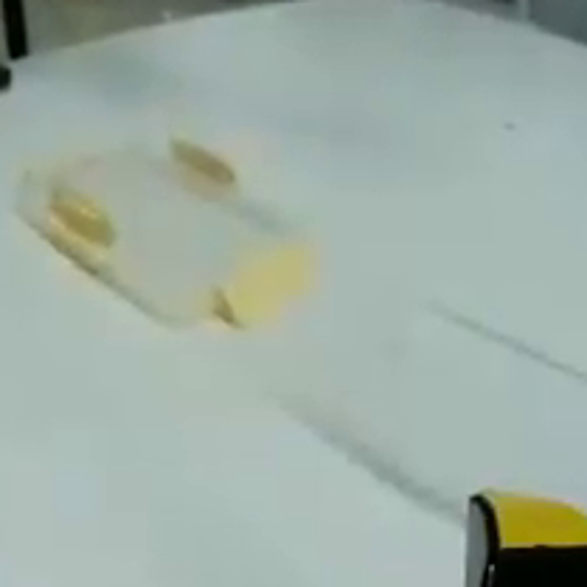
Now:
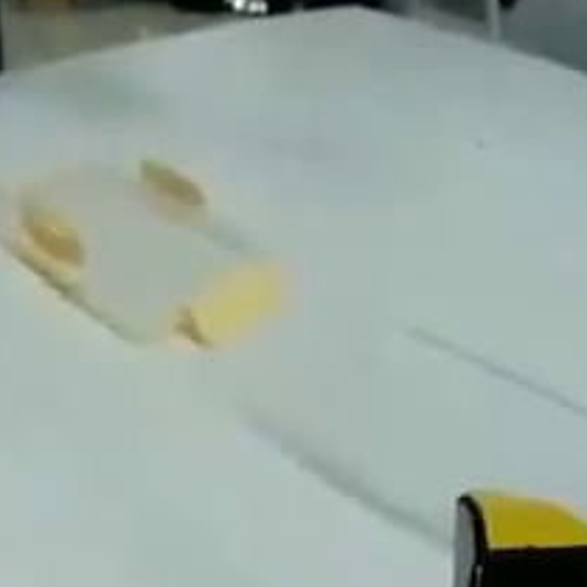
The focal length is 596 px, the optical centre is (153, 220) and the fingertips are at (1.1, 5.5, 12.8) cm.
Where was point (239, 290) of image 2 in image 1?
[271, 270]
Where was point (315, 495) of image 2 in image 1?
[348, 480]
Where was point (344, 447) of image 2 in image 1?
[377, 431]
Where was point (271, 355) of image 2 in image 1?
[304, 336]
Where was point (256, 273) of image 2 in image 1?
[289, 253]
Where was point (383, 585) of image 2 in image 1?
[413, 572]
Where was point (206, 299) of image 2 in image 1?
[238, 279]
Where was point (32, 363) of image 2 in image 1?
[61, 346]
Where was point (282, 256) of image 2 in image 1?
[314, 236]
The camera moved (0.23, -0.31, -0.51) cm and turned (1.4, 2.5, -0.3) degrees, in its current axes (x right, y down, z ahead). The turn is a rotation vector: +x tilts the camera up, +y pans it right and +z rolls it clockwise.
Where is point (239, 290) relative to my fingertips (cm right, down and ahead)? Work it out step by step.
In image 1: (271, 270)
Lens distortion: small
With the camera's turn undone = (271, 270) rotated by (-1.4, -2.5, 0.3) degrees = (244, 285)
Parallax in x = 244 − 239 = 5 px, too small to triangulate
Depth ≈ 32.2 cm
Right of the camera = (x − centre x) × depth ÷ focal length = (239 − 153) × 32.2 ÷ 596 = 4.6 cm
Down from the camera = (y − centre y) × depth ÷ focal length = (290 − 220) × 32.2 ÷ 596 = 3.8 cm
Offset = (right, down, depth) − fingertips = (4.6, 3.8, 32.2) − (1.1, 5.5, 12.8) = (3.5, -1.7, 19.4) cm
Between the fingers? no
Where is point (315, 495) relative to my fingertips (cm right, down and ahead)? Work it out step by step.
In image 1: (348, 480)
Lens distortion: too large to triangulate
Depth ≈ 21.2 cm
Right of the camera ≈ 6.4 cm
Down from the camera ≈ 10.9 cm
Offset = (right, down, depth) − fingertips = (6.4, 10.9, 21.2) − (1.1, 5.5, 12.8) = (5.3, 5.4, 8.4) cm
Between the fingers? no
